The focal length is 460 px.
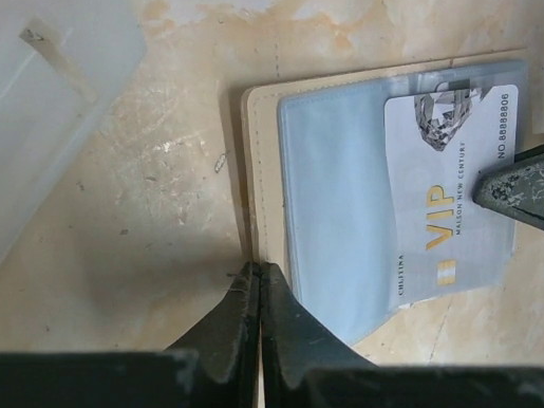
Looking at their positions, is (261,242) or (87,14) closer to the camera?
(87,14)

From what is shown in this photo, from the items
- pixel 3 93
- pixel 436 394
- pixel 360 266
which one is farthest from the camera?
pixel 360 266

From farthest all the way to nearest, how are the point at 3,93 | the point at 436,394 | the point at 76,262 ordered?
the point at 76,262 > the point at 3,93 > the point at 436,394

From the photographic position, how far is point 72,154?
0.088 metres

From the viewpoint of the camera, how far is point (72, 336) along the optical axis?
0.123 metres

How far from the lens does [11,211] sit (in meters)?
0.080

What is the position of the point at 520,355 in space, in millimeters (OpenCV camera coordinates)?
(151, 93, 278)

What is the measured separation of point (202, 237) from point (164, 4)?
0.066m

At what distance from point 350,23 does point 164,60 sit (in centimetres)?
6.8

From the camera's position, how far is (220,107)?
13.5 cm

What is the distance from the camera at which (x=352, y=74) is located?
0.157m

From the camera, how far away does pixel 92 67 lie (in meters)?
0.078

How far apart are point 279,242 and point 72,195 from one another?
6.7 cm

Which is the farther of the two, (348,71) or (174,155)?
(348,71)

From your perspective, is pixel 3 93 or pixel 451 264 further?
pixel 451 264

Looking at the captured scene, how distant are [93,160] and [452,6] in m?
0.149

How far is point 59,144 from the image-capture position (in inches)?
3.29

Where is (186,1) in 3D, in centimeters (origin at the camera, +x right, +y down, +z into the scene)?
(-2.3, -5.5, 12.4)

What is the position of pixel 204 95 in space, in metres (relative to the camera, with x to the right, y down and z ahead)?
(-0.020, -0.031, 0.132)

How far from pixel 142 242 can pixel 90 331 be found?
2.9 cm

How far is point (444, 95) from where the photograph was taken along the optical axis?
17.5cm

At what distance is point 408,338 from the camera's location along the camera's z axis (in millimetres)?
210

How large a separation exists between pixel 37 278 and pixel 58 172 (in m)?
0.043
